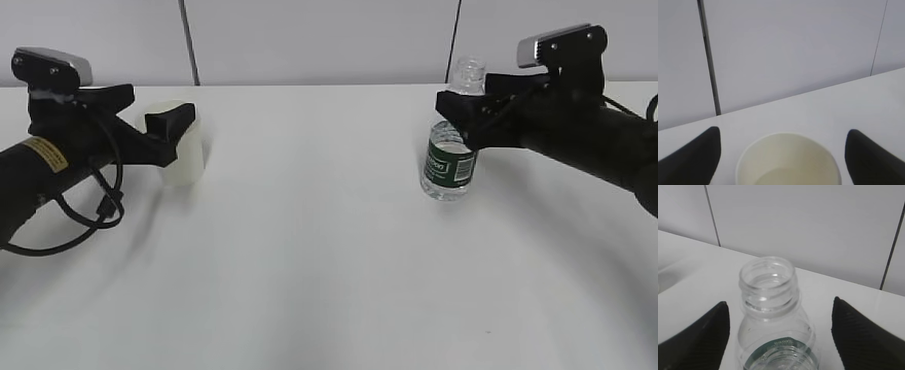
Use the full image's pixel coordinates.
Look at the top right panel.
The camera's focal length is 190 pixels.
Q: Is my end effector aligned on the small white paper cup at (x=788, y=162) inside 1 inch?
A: no
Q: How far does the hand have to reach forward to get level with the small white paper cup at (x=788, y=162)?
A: 0.042 metres
